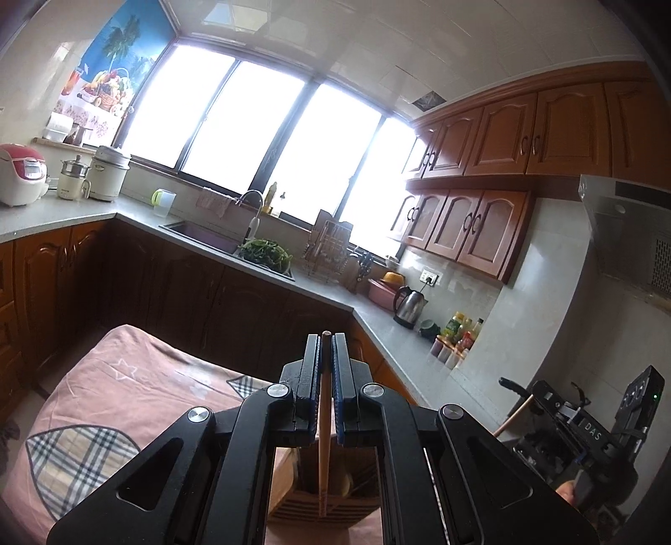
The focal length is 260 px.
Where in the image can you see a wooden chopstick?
(323,436)

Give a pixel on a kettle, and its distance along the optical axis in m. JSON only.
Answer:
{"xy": [408, 306], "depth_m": 1.503}

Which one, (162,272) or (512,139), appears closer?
(512,139)

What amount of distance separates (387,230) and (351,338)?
1.03 meters

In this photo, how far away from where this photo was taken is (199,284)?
1202 millimetres

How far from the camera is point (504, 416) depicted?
2.119 feet

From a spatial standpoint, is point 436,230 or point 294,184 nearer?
point 436,230

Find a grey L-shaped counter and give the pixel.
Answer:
(377,315)

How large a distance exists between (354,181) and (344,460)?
197.7 centimetres

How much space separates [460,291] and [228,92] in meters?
2.22

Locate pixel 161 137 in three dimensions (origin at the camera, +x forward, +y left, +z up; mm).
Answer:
(1562, 1295, 1101)

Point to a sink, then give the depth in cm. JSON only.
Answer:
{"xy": [205, 234], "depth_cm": 147.4}

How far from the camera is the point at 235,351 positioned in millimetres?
1337

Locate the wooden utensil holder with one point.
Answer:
[349,509]

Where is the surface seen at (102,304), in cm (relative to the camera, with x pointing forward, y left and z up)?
(108.3, 127.0, -17.0)

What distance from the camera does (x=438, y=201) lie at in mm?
1457

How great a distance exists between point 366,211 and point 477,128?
1148 millimetres

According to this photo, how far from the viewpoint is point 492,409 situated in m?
0.70

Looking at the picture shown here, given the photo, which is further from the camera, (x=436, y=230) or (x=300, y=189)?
(x=300, y=189)

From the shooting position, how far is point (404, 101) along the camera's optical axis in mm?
1588

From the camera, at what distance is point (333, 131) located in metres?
1.85

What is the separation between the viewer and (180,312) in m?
1.22
